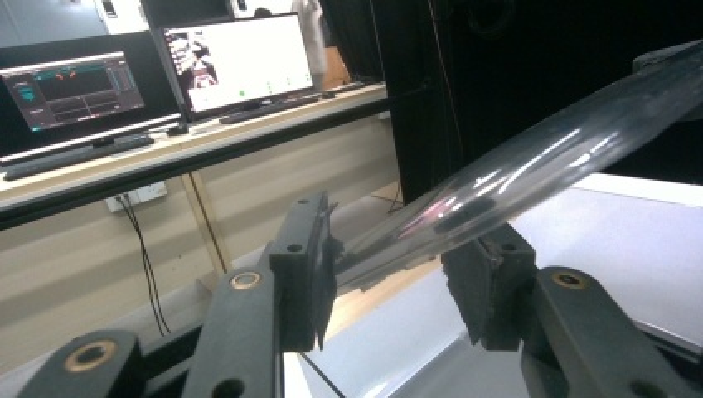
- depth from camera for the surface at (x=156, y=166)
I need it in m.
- approximately 0.849 m
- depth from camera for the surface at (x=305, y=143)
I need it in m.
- approximately 1.507 m
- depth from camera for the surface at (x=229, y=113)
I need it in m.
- approximately 1.578 m
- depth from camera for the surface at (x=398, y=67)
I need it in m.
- approximately 1.285 m
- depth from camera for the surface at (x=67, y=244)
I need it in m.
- approximately 1.056 m
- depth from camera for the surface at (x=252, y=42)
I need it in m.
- approximately 1.559 m
